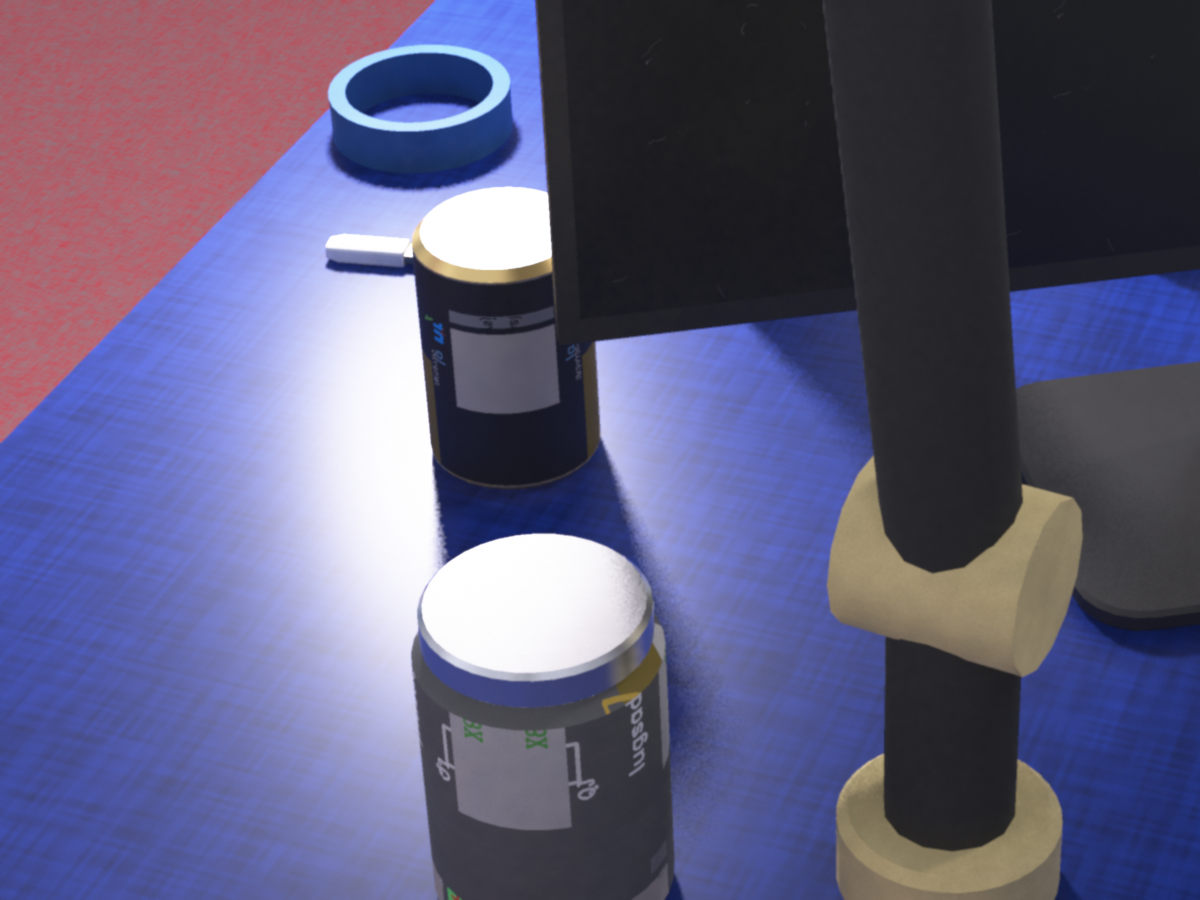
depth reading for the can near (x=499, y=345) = 1.23 m.
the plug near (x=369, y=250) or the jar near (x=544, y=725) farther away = The plug.
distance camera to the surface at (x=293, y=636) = 1.20 m.
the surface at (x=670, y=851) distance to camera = 1.05 m.
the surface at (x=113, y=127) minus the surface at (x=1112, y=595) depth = 1.74 m.
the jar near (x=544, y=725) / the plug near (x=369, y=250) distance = 0.49 m.
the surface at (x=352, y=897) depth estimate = 1.07 m.
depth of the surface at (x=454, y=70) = 1.56 m.
